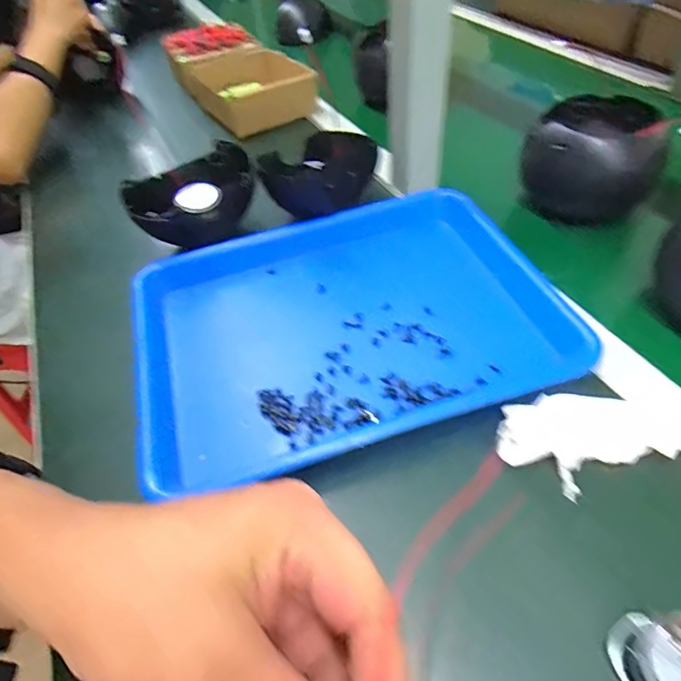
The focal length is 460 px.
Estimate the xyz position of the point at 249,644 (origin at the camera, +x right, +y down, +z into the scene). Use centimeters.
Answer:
(-2.7, 9.0, 13.7)

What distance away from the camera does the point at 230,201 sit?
449 mm

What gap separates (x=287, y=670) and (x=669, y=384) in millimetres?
327

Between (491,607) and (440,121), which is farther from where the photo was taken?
(440,121)

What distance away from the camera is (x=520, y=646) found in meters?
0.310

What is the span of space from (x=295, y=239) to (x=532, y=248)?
9.74 inches

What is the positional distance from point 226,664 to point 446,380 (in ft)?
0.825

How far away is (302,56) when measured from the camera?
35.74 inches

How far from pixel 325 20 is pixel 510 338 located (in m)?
0.807

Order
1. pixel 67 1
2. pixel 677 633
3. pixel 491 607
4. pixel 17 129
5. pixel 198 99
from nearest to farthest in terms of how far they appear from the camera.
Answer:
1. pixel 677 633
2. pixel 491 607
3. pixel 67 1
4. pixel 17 129
5. pixel 198 99

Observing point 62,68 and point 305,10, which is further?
point 305,10

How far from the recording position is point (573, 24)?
0.762 m

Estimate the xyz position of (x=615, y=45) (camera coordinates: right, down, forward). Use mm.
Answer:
(422, -454, 712)

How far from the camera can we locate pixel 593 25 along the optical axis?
0.741m

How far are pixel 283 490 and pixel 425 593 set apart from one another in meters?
0.224

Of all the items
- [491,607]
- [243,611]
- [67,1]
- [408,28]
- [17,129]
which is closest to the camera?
[243,611]

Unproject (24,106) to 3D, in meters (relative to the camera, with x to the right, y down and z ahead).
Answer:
(-0.398, -0.295, 0.583)

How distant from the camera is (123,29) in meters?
0.848

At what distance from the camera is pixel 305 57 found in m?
0.913

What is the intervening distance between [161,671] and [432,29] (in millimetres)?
461

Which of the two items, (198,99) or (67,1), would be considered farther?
(198,99)

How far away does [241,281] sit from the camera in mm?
441

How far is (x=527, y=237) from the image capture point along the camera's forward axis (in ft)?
1.595
